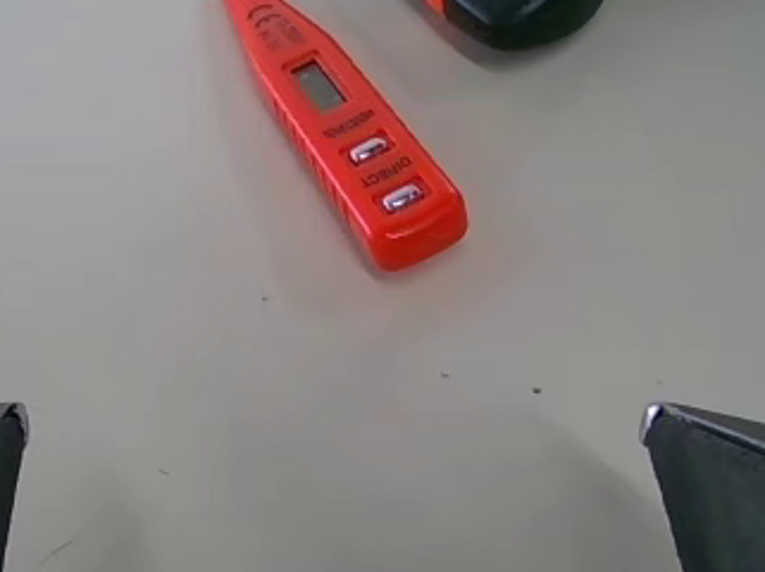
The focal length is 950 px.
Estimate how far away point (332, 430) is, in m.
0.132
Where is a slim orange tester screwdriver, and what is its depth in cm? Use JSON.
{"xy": [387, 184], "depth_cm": 14.6}
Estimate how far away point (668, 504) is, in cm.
9.6
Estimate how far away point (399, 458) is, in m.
0.127
